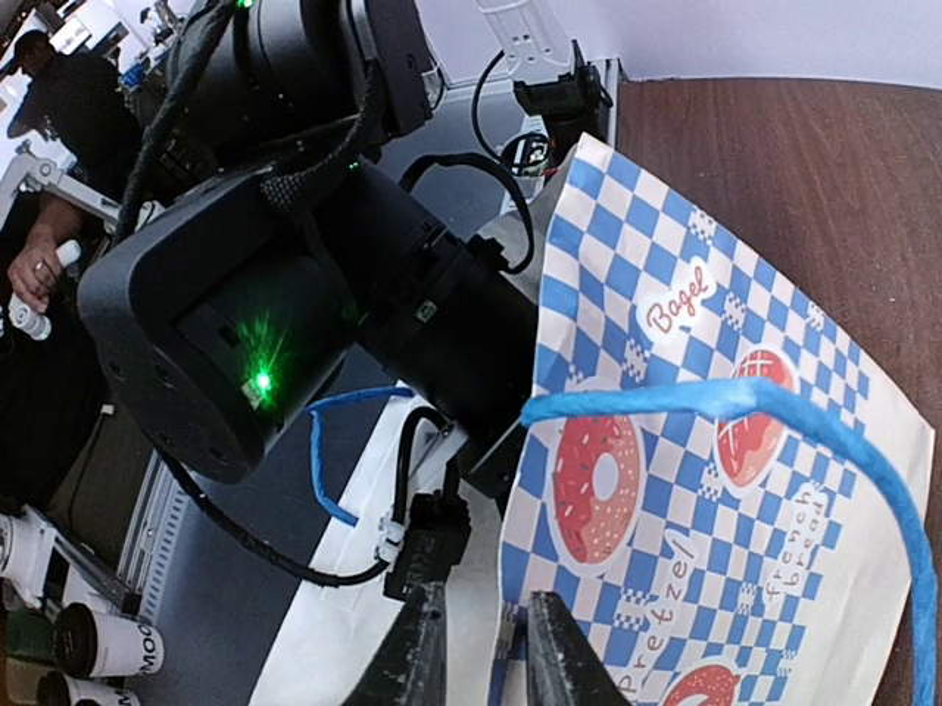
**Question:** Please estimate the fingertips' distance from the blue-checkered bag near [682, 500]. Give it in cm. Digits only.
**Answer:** 9.0

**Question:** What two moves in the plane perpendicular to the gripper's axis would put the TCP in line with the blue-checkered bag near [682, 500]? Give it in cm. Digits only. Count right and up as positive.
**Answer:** (6.6, -2.1)

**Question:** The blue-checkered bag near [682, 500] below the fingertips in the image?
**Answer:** no

